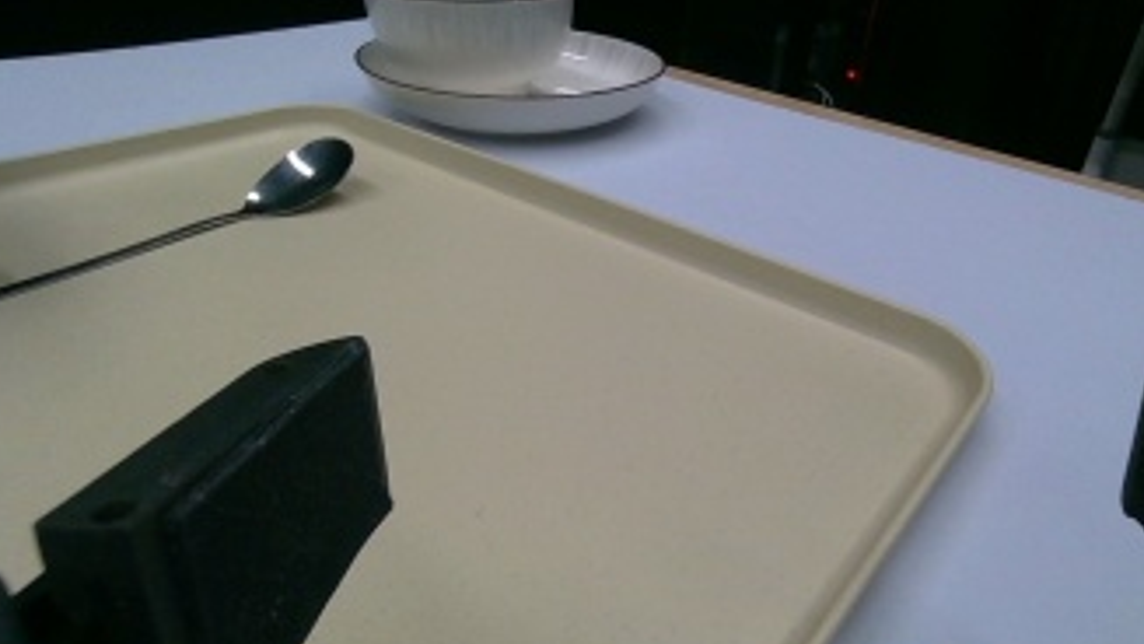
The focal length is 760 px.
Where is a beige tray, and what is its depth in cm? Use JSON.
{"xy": [676, 421], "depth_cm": 21.9}
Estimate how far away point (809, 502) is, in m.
0.195
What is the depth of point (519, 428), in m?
0.213
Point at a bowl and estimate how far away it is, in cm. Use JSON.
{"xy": [470, 22], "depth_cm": 38.3}
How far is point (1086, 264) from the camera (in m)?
0.332
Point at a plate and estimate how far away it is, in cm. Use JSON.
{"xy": [599, 68], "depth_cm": 47.3}
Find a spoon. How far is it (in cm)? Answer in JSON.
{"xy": [295, 183], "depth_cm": 31.3}
